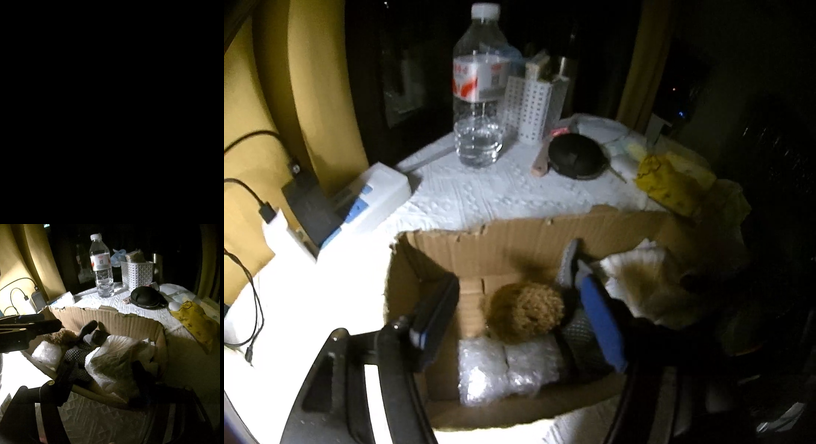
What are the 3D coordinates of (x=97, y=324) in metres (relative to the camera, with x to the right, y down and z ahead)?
(-0.023, -0.018, 0.197)

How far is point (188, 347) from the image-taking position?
182 millimetres

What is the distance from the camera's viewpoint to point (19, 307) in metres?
0.29

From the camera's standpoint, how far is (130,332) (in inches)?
7.08

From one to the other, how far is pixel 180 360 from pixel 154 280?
1.103 ft

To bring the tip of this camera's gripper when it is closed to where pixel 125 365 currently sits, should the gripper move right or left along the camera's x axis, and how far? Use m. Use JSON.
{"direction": "right", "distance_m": 0.023}

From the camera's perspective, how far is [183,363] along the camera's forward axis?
162 millimetres

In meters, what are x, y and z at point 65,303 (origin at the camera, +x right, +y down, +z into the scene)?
(-0.154, -0.104, 0.324)

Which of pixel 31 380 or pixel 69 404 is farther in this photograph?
pixel 31 380

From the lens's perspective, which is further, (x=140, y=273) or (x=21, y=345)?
(x=140, y=273)

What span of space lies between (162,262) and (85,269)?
0.39m

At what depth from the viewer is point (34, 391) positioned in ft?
0.19

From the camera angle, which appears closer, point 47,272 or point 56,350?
point 56,350

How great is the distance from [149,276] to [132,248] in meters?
0.15

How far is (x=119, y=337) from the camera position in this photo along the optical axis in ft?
0.54

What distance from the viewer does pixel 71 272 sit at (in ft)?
1.16

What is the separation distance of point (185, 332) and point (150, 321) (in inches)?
5.47

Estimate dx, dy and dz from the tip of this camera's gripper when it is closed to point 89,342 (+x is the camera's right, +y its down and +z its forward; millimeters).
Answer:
(-31, -22, 47)

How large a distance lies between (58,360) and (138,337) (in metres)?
0.15

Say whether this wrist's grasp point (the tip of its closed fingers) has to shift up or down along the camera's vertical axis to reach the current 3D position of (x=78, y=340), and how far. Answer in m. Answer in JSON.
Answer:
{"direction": "up", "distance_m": 0.026}

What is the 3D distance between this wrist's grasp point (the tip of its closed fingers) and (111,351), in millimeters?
19

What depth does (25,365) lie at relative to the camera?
0.602 feet

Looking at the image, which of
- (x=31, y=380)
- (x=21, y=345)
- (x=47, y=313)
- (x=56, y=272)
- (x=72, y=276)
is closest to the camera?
(x=21, y=345)

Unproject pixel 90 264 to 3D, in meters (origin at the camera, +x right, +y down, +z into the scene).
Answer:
(-0.106, -0.384, 0.475)

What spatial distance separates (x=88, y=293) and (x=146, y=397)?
39.2 centimetres

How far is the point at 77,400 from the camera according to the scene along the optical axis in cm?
14.1

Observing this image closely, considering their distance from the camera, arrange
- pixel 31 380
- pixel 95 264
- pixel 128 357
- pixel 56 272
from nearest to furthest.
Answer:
pixel 128 357, pixel 31 380, pixel 95 264, pixel 56 272
